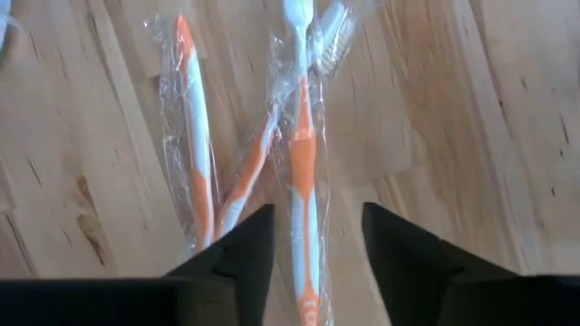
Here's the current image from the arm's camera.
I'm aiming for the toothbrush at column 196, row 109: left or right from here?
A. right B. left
B
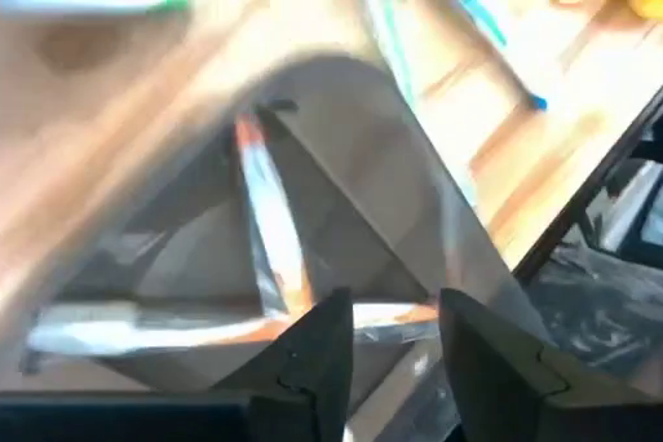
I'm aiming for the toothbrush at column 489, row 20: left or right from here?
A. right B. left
A
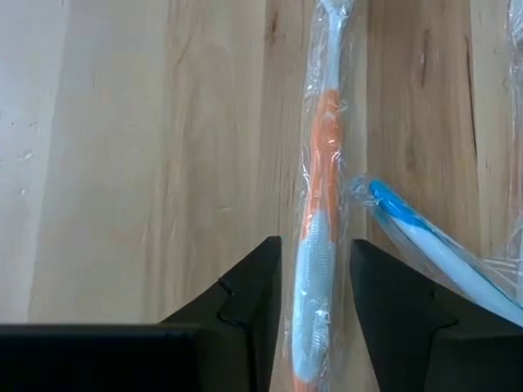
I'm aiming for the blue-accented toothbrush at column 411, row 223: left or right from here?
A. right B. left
A
